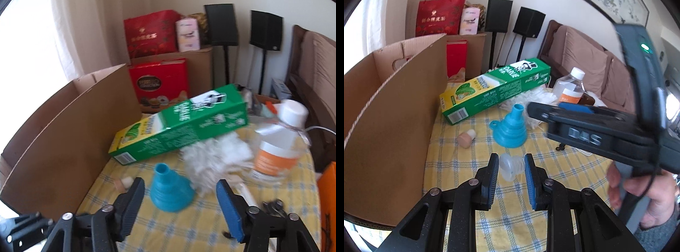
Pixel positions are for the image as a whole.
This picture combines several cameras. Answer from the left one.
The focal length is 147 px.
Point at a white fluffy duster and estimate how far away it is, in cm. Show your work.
Location: (214, 160)
Opposite edges: (208, 138), (226, 179)
Span in the image = √((226 − 208)² + (179 − 138)²) = 45 px
Actual span ≈ 6.1 cm
Depth = focal length × actual span ÷ span in the image = 147 × 6.1 ÷ 45 = 19.9 cm
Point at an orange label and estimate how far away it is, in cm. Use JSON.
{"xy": [276, 150], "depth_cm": 14.2}
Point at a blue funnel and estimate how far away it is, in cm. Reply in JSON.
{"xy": [171, 190], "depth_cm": 17.6}
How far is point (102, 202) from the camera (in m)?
0.209
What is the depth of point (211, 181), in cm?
18.5
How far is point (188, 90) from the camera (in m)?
0.610
